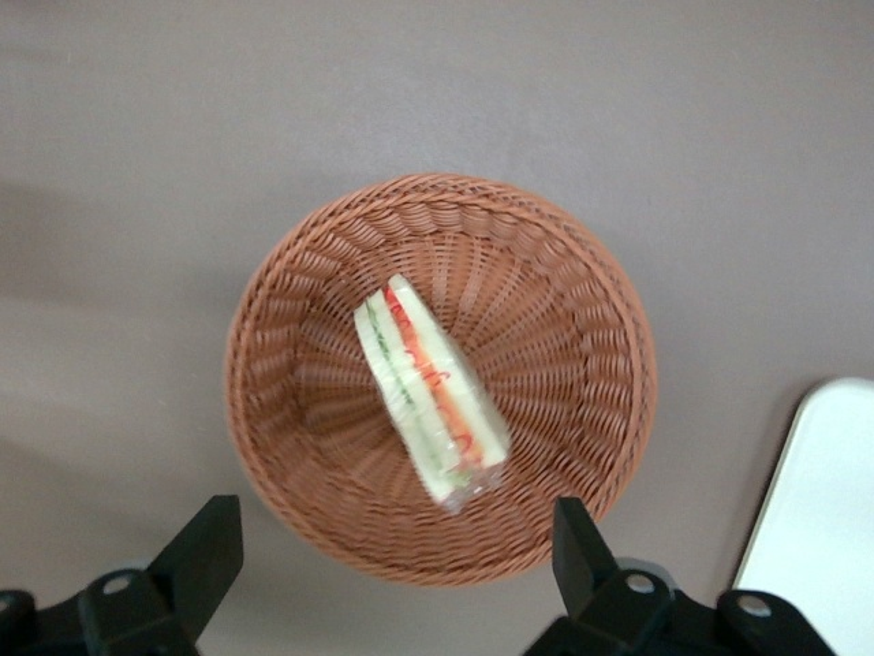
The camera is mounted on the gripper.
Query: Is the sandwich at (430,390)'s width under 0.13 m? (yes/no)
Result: Yes
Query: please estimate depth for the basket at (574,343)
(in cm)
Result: Close to 39.3 cm.
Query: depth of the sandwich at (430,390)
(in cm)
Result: 31.4 cm from the camera.
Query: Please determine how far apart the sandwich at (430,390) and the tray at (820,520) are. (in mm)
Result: 363 mm
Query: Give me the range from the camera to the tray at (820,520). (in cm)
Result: Close to 43.6 cm.
